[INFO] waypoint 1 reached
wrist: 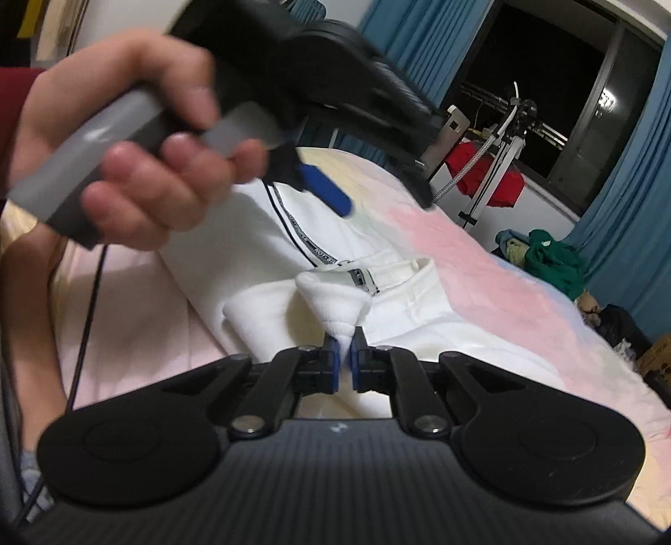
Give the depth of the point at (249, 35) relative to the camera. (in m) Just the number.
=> 0.12
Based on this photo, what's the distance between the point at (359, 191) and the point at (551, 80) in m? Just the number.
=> 1.90
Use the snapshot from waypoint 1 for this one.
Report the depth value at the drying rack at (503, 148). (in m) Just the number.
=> 1.14
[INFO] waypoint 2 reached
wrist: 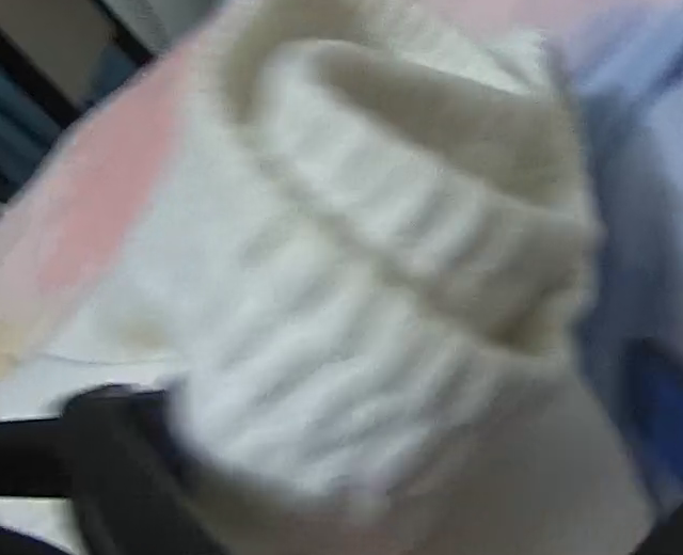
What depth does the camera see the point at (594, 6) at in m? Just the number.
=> 0.31
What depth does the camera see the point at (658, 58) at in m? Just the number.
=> 0.26
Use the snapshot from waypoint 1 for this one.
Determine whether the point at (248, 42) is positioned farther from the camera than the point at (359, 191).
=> no
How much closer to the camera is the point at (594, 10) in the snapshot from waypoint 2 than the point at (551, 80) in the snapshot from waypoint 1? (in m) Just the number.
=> 1.13
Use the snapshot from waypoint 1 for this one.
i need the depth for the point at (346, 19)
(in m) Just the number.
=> 1.70
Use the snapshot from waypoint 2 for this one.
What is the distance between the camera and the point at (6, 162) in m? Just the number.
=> 2.06
